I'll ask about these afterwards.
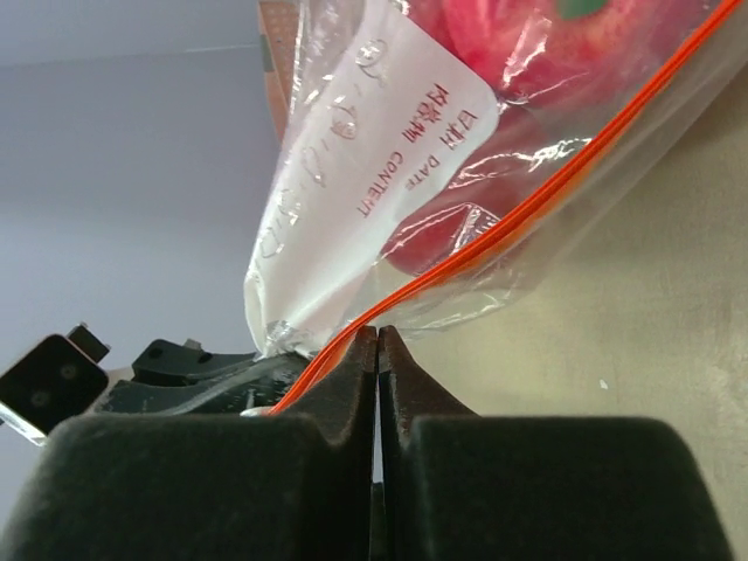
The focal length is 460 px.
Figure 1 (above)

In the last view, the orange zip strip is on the right.
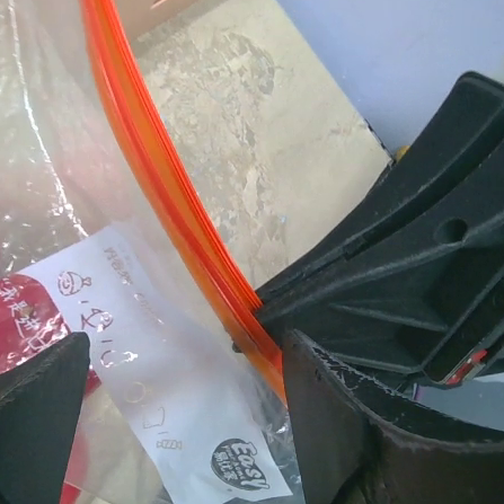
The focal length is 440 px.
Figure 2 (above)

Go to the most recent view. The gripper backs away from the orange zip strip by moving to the right.
